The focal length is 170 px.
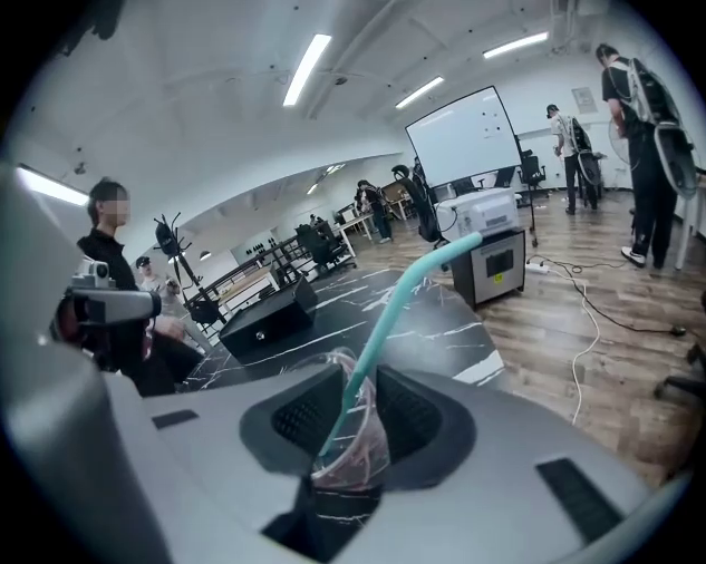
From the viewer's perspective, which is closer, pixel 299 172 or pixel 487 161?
pixel 487 161

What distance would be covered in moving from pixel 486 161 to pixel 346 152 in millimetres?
3129

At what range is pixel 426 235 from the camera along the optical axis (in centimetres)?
167.3

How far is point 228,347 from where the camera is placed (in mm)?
358

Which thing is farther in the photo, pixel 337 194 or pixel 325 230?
pixel 337 194

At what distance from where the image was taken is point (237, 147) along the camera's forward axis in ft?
7.388

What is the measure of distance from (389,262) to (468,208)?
72.37 inches

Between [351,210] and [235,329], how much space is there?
155.61 inches

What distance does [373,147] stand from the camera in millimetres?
3703

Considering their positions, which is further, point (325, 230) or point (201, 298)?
point (325, 230)

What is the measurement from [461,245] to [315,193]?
546.7 cm

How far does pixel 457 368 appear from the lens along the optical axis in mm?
150

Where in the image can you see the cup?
[350, 444]

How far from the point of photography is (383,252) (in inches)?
126.46

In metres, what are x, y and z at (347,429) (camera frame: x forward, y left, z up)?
(0.138, 0.007, -0.149)

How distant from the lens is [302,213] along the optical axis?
4853 millimetres

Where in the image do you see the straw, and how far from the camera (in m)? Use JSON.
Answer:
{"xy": [403, 298], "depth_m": 0.096}

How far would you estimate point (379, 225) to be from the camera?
379.2 cm

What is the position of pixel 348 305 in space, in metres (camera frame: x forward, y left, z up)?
(0.379, 0.010, -0.055)
